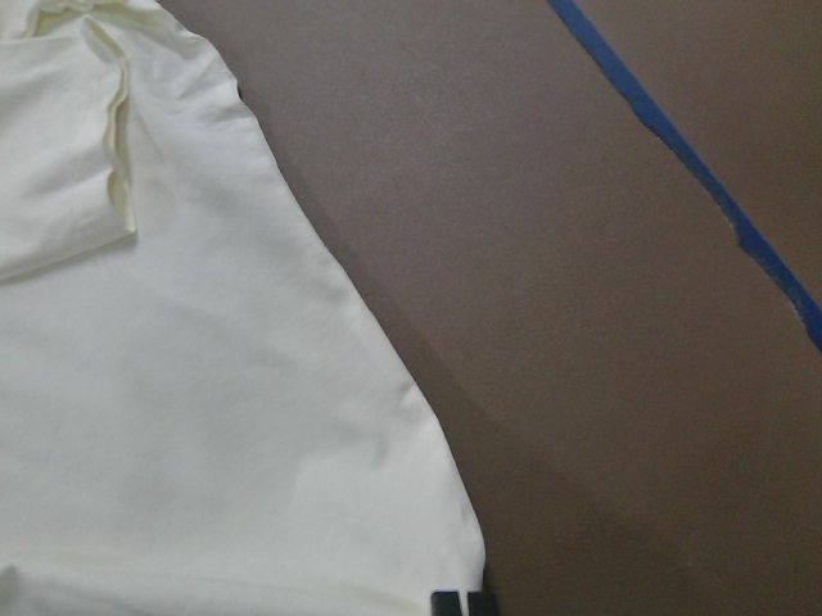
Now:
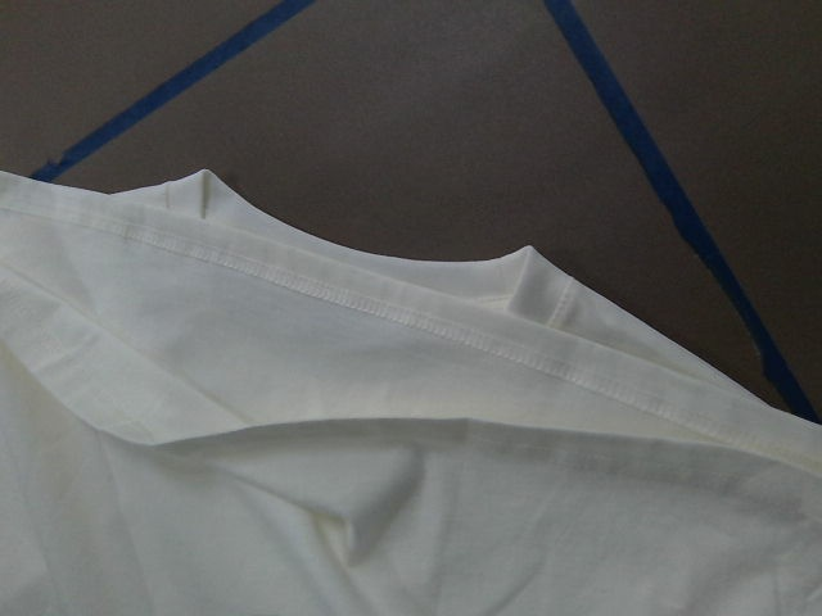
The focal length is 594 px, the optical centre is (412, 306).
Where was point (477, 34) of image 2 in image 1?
out of view
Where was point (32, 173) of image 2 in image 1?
out of view
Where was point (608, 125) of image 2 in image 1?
[561, 31]
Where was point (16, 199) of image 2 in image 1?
out of view
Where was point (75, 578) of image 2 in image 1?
out of view
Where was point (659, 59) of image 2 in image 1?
out of view
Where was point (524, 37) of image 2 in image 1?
out of view
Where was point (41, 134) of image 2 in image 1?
out of view
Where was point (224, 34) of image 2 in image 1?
out of view
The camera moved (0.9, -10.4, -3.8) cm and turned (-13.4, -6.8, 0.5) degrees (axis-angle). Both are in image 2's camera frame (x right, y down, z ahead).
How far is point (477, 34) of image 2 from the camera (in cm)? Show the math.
In image 1: out of view, so can't triangulate
Estimated depth ≈ 27.5 cm
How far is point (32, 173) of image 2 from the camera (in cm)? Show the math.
In image 1: out of view, so can't triangulate
Estimated depth ≈ 32.3 cm
